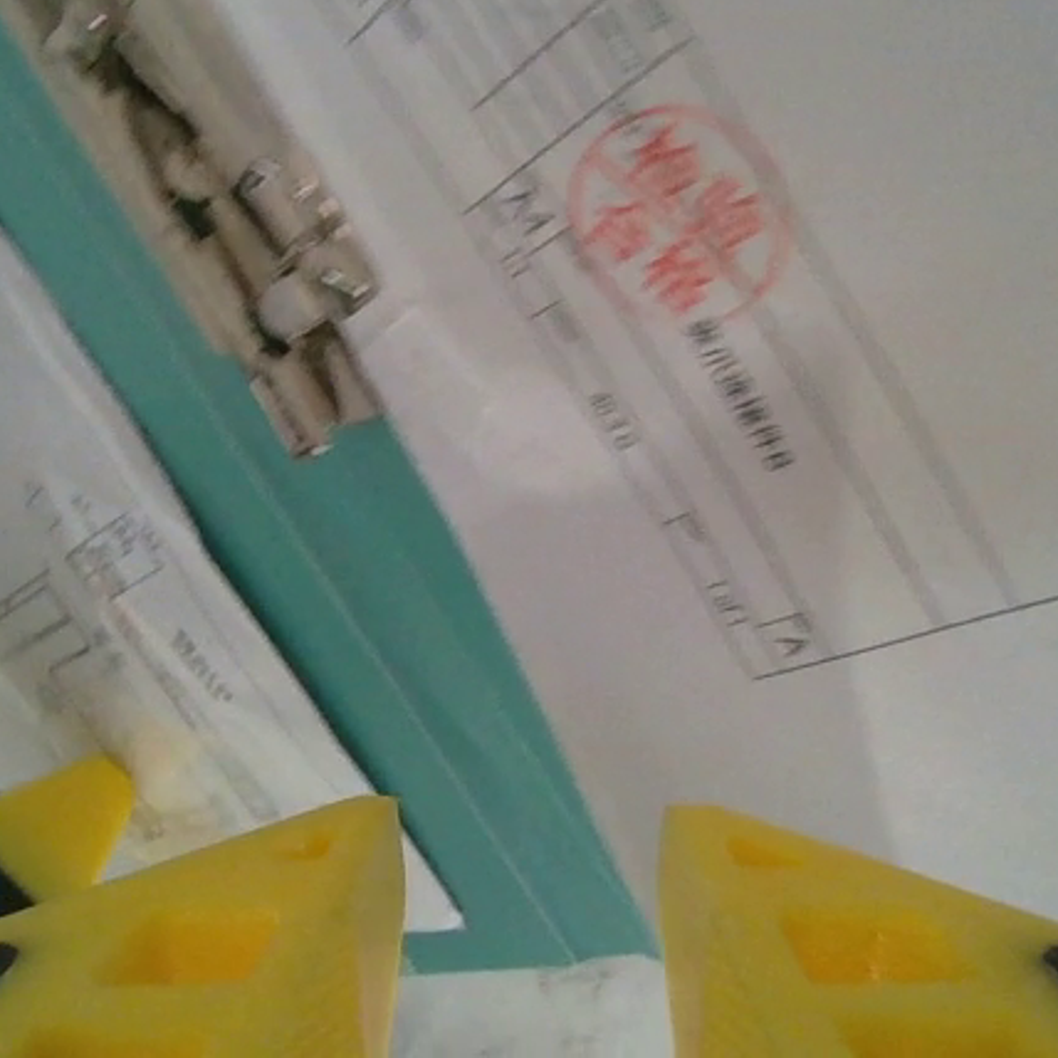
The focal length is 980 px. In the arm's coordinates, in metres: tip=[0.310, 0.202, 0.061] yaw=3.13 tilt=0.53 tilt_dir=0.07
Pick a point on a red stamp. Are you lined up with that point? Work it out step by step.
Red stamp: pixel (681, 206)
Spot straight below the gripper: (719, 599)
Gap right in the picture ≈ -0.009 m
Gap up in the picture ≈ 0.052 m
Picture right, in the arm's axes = (cos(yaw), sin(yaw)) = (cos(3.13), sin(3.13)) = (-1.000, 0.012)
Picture up, in the arm's axes = (-sin(yaw), cos(yaw)) = (-0.012, -1.000)
Move = gap right × picture right + gap up × picture up = -0.009 × (-1.000, 0.012) + 0.052 × (-0.012, -1.000) = (0.008, -0.052) m
Target = tip + move = (0.310, 0.202) + (0.008, -0.052) = (0.318, 0.150) m
Distance to move = √(0.008² + (-0.052)²) = 0.053 m
Lined up (within 0.02 m)? 0.053 ≥ 0.02, so no
